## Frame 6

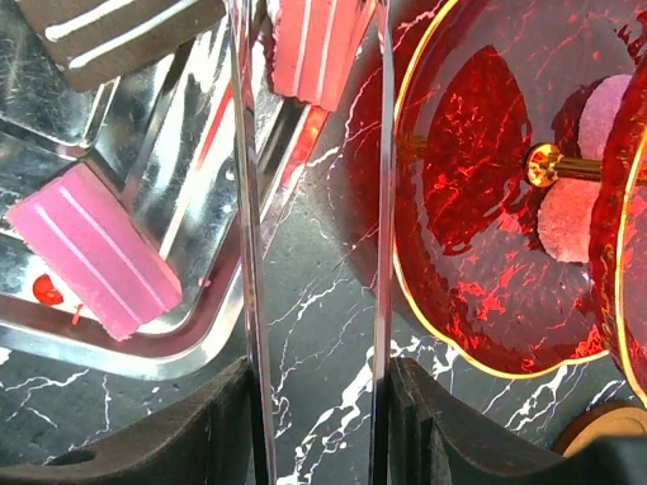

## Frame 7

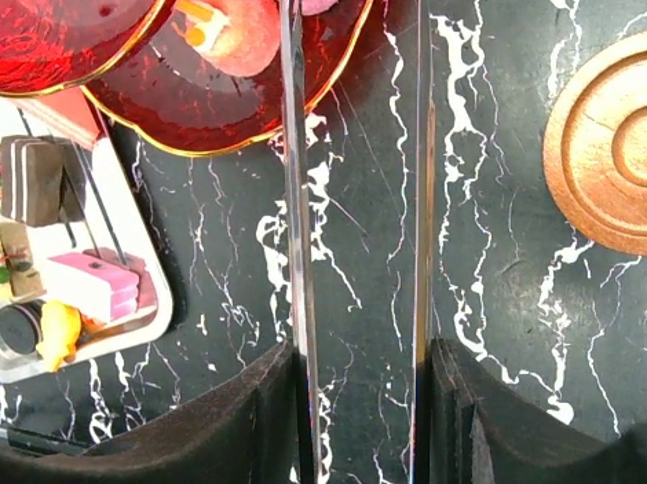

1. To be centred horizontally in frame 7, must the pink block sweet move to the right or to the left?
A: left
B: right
B: right
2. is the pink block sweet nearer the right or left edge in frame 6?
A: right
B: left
B: left
